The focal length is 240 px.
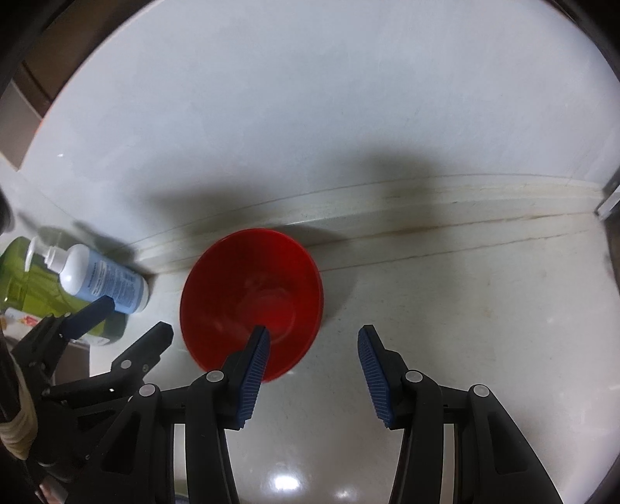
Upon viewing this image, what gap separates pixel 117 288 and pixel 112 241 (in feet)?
0.188

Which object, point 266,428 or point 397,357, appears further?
point 266,428

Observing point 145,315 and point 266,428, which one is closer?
point 266,428

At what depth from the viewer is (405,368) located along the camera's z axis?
0.081 metres

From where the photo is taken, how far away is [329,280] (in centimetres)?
22.5

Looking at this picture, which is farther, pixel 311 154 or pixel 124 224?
pixel 124 224

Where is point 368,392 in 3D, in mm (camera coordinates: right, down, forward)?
(47, 108, 181)

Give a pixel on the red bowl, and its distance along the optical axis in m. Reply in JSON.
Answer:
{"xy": [252, 287], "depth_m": 0.209}

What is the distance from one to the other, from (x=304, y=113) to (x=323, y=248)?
14.0cm

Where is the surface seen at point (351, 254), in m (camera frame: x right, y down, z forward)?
(0.037, -0.012, 0.230)

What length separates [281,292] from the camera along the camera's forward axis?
210 millimetres

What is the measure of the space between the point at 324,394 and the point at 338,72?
23.2cm

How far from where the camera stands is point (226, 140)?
129mm

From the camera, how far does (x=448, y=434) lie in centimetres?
14.8

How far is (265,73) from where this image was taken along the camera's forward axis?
0.298 ft

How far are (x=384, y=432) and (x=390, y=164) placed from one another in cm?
22.0

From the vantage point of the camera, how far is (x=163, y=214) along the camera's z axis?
18.7 centimetres

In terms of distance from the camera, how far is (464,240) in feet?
0.692
